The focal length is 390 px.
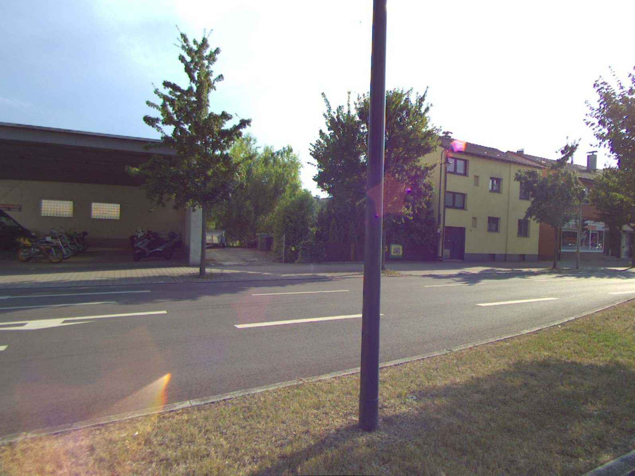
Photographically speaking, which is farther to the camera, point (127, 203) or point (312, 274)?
point (127, 203)

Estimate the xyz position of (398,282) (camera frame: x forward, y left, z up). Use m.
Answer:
(13.00, -2.72, -1.45)

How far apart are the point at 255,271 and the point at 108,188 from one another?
78.2 feet

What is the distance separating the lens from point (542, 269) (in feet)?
67.1

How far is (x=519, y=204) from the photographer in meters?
28.8

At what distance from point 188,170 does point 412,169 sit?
1010 centimetres

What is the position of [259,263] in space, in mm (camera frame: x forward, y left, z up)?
(18647, 2724, -1148)

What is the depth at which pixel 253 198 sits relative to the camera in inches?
1097

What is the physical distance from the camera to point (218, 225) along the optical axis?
103ft

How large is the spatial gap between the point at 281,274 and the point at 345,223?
40.9 feet

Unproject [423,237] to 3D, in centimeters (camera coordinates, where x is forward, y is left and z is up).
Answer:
(2459, -680, 3)

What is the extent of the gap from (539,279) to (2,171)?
3285 centimetres

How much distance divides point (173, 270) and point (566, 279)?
15197 mm

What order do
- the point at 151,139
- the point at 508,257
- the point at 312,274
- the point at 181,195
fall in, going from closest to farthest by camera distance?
the point at 181,195 → the point at 312,274 → the point at 151,139 → the point at 508,257

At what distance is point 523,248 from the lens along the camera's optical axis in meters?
29.3

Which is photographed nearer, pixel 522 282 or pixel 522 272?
pixel 522 282

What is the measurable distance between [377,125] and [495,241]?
2820 centimetres

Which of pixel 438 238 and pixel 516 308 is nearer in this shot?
pixel 516 308

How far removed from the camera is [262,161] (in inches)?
1189

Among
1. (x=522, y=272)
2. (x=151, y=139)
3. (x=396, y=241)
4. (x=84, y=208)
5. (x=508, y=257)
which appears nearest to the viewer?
(x=151, y=139)

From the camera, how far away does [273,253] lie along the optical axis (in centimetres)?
2339

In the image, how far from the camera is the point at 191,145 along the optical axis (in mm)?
13712

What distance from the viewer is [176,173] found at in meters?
14.1
